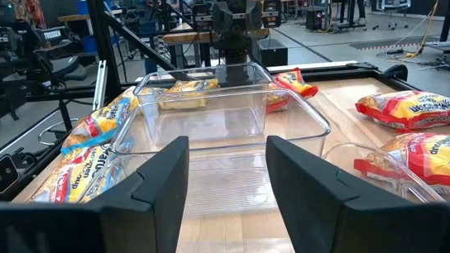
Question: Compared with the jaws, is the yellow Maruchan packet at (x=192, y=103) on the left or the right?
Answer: left

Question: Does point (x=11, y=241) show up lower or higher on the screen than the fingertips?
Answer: lower

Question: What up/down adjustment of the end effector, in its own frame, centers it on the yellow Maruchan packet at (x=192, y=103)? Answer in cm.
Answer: down 10.9 centimetres

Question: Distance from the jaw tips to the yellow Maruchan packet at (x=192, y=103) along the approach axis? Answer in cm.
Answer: ~34.4 centimetres

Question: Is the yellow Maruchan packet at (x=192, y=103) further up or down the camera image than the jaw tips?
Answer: up

